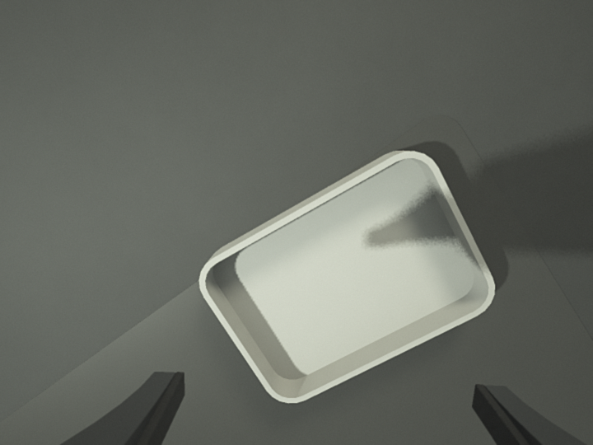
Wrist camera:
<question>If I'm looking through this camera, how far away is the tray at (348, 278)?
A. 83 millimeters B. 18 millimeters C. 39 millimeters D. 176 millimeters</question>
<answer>D. 176 millimeters</answer>
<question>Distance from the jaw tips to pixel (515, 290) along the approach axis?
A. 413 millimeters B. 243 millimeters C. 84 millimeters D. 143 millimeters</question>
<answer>C. 84 millimeters</answer>
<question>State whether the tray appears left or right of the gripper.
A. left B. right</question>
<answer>B. right</answer>
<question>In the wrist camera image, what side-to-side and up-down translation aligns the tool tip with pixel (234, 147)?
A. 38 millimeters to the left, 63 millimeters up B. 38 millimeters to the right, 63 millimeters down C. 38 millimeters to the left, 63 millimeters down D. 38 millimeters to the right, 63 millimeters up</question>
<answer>A. 38 millimeters to the left, 63 millimeters up</answer>
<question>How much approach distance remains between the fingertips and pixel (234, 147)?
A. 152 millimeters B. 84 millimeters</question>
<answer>B. 84 millimeters</answer>
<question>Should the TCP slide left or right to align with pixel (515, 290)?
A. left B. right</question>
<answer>B. right</answer>
